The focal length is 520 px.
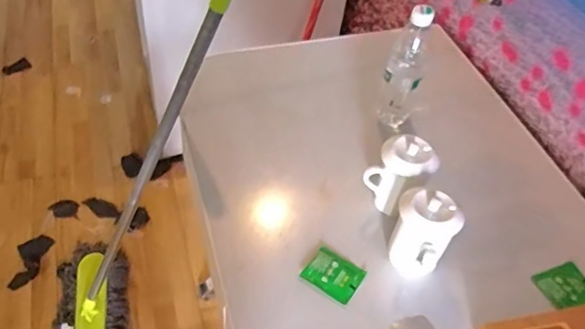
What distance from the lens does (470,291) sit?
2.191 feet

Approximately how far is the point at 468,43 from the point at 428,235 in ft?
1.505

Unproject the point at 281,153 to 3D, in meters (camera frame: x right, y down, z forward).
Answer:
(-0.020, -0.015, 0.780)

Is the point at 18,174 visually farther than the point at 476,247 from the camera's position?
Yes

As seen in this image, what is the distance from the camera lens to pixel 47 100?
1.485 meters

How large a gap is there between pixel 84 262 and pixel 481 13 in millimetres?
1000

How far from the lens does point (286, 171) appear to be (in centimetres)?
76.4

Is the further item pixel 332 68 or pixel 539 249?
pixel 332 68

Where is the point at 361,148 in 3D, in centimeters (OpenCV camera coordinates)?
(10.2, -2.3, 80.8)

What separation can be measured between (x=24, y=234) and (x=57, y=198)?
126mm

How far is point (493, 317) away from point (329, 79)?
0.451m

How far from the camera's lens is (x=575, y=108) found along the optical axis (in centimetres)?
79.0

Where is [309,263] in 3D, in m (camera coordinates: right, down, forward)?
(0.019, 0.129, 0.667)

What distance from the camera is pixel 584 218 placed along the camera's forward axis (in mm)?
761

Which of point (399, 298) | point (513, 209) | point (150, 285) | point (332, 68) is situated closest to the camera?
point (399, 298)

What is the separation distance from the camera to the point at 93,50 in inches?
64.06

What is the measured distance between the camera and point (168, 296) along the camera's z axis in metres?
1.246

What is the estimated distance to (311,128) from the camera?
823mm

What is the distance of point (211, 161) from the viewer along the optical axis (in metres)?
0.743

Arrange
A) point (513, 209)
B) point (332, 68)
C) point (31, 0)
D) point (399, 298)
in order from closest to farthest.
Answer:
point (399, 298) < point (513, 209) < point (332, 68) < point (31, 0)

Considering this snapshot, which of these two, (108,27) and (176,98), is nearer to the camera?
(176,98)

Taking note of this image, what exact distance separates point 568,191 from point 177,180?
37.07 inches

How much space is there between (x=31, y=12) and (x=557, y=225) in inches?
63.85
